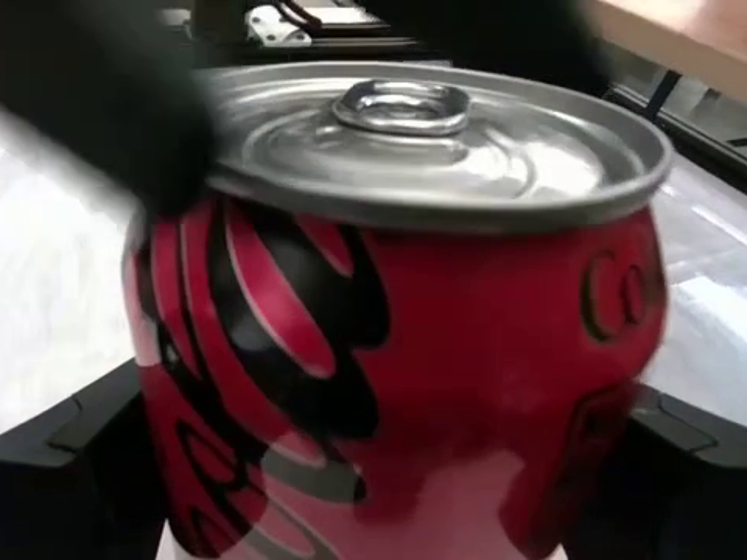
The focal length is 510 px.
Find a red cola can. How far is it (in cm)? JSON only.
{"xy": [399, 304], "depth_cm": 5.0}
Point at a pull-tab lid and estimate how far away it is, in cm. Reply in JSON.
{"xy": [444, 126], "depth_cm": 6.4}
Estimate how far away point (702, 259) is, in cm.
34.1
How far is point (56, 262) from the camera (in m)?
0.28
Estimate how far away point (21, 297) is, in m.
0.26
